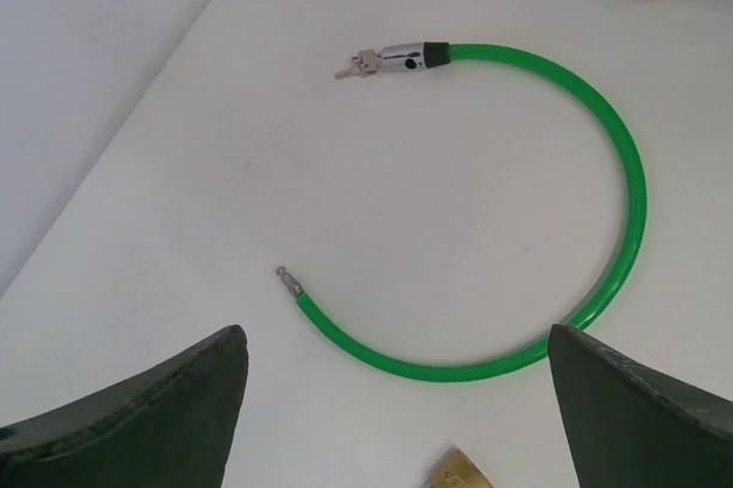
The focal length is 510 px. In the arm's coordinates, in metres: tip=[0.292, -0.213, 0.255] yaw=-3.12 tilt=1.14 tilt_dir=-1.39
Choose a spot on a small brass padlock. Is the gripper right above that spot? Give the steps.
Small brass padlock: at (459, 481)
Going straight down, the gripper lands at: (510, 371)
Offset right in the picture ≈ -0.040 m
Offset up in the picture ≈ -0.076 m
Picture right, in the arm's axes = (cos(yaw), sin(yaw)) = (cos(-3.12), sin(-3.12)) = (-1.000, -0.022)
Picture up, in the arm's axes = (-sin(yaw), cos(yaw)) = (0.022, -1.000)
Move = offset right * picture right + offset up * picture up = -0.040 * (-1.000, -0.022) + (-0.076) * (0.022, -1.000) = (0.038, 0.077) m
Goal = tip + move = (0.292, -0.213) + (0.038, 0.077) = (0.330, -0.136) m
Distance to move = sqrt(0.038^2 + 0.077^2) = 0.086 m
Lined up (within 0.02 m)? 0.086 >= 0.02, so no
